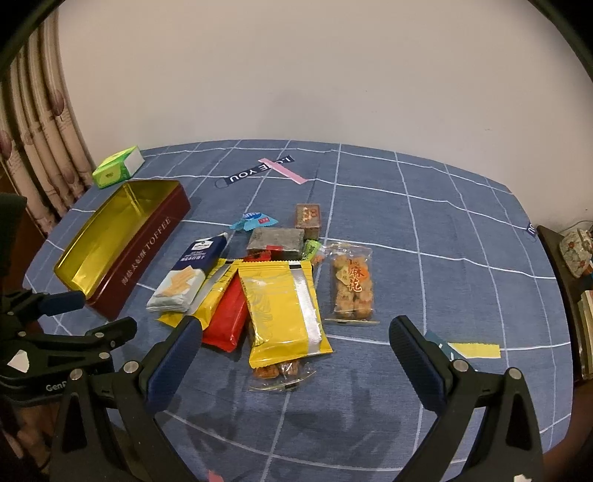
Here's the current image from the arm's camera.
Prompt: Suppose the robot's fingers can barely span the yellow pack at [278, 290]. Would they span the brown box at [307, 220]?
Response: yes

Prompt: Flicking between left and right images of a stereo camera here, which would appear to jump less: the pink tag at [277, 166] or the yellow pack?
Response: the pink tag

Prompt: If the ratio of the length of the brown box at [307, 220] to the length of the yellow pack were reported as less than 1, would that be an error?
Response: no

